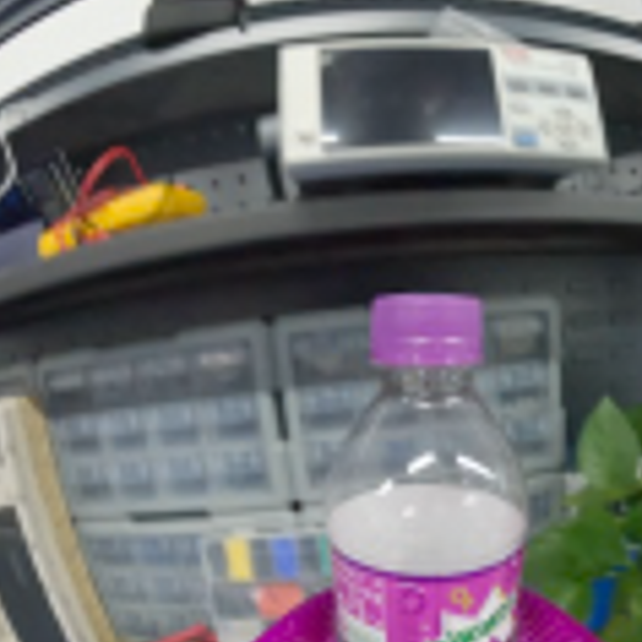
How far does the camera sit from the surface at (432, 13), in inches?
15.5 in.
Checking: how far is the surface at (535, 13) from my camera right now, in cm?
56.5 cm from the camera.
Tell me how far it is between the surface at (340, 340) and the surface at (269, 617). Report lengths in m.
About 0.275 m apart.
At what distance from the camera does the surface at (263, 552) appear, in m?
It's roughly 0.409 m from the lens.
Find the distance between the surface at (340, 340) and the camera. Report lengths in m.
It's 0.441 m away.
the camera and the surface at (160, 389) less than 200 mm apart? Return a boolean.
False
